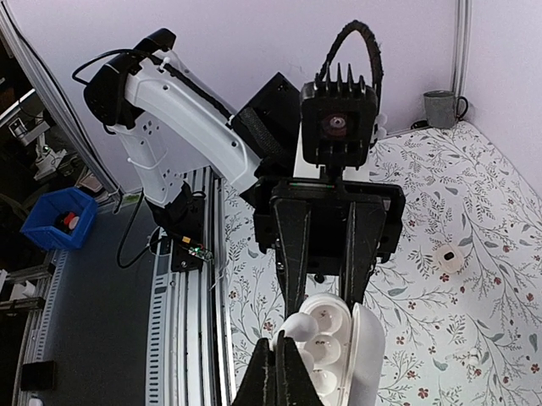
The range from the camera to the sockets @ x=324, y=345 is 11 centimetres.
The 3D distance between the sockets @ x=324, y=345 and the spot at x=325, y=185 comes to 10 centimetres.
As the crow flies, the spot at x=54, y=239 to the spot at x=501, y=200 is 111 centimetres.
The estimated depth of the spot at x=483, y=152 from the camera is 58 centimetres.
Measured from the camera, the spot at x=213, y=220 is 64 centimetres away.
